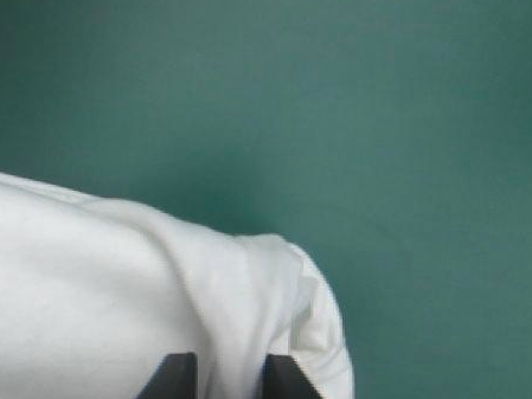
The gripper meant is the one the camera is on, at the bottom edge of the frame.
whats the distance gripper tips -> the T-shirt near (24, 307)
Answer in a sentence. The gap between the jaw tips and the T-shirt near (24, 307) is about 5.7 centimetres.
